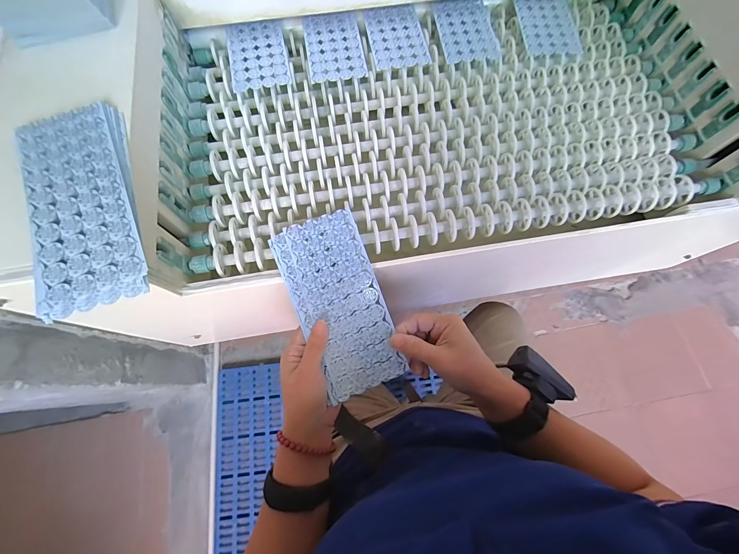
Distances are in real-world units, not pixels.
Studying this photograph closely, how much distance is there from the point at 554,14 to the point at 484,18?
0.368 feet

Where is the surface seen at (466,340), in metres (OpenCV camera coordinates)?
(0.103, 0.068, 0.346)

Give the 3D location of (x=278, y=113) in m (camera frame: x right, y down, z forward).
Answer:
(-0.128, -0.229, 0.456)

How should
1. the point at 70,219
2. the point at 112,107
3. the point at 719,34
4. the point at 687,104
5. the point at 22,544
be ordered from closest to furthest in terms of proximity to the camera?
the point at 70,219 → the point at 112,107 → the point at 719,34 → the point at 687,104 → the point at 22,544

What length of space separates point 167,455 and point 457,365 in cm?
129.9

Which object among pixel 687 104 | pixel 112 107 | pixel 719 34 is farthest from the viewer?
pixel 687 104

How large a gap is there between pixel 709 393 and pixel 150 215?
1.821m

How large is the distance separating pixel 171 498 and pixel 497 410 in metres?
1.310

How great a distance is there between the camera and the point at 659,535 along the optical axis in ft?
0.648

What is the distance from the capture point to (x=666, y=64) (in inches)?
19.21

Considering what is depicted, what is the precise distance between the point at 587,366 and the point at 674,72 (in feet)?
3.646

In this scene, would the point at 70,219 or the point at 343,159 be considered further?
the point at 343,159

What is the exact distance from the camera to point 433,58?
0.493 meters

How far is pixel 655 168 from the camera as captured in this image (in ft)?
1.422

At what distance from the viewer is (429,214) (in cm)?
41.3

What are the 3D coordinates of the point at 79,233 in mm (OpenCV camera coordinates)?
(-250, -37, 281)

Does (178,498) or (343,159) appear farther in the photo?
(178,498)

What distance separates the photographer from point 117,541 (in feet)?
3.627

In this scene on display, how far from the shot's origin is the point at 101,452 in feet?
3.814

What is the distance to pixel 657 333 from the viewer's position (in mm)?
1321

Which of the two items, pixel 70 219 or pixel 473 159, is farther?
pixel 473 159

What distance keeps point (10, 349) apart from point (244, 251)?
1.650ft

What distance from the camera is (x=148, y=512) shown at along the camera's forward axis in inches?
44.37
